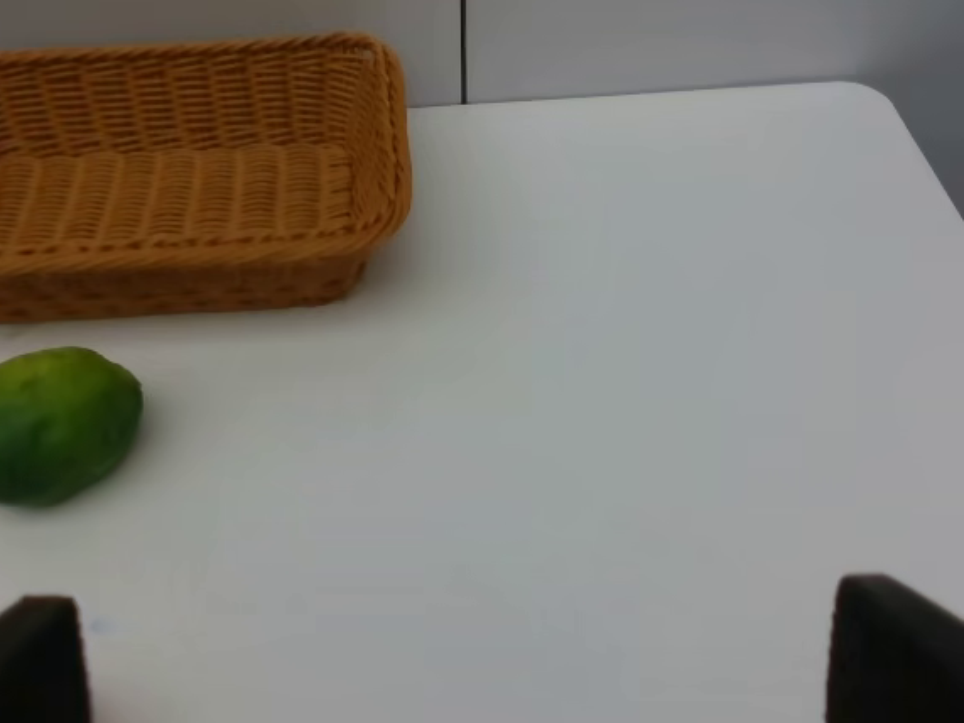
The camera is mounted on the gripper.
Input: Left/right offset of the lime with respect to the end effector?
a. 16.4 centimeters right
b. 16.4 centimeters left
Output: b.
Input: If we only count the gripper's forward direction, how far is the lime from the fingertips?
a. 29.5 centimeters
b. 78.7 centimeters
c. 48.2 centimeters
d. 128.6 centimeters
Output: a.
